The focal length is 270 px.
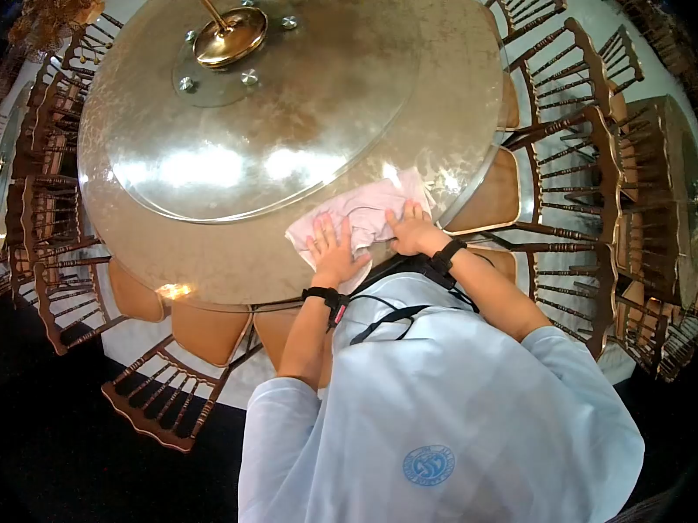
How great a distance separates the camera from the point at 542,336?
261mm

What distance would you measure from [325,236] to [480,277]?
33.6 centimetres

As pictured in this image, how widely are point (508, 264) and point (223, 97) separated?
1.102m

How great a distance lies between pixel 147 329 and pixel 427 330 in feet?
5.498

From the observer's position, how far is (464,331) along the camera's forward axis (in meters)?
0.321

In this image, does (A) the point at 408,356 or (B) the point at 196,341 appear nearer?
(A) the point at 408,356

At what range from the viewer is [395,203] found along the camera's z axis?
1.842 feet

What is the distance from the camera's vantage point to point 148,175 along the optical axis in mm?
548

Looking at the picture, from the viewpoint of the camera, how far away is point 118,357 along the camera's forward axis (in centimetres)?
113.7

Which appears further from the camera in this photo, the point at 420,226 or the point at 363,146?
the point at 363,146

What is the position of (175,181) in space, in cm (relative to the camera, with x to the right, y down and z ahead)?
(-44.0, -20.2, 55.9)

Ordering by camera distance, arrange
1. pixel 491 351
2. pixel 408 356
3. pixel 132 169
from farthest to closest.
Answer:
1. pixel 132 169
2. pixel 408 356
3. pixel 491 351

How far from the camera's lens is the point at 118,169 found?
531mm

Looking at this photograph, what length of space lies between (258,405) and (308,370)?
0.096 meters

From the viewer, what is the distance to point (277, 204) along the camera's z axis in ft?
1.926

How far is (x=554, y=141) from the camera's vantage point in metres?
1.239

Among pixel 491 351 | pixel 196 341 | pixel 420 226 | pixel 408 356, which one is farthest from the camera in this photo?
pixel 196 341

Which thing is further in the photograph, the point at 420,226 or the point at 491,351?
the point at 420,226

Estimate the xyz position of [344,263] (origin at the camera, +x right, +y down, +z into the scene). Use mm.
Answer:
(-9, 5, 534)

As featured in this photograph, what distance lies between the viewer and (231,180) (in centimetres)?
57.2

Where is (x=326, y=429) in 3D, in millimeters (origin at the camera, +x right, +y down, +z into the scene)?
(-23, 181, 247)

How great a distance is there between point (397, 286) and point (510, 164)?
2.462ft

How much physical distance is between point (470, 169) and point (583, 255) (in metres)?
1.648
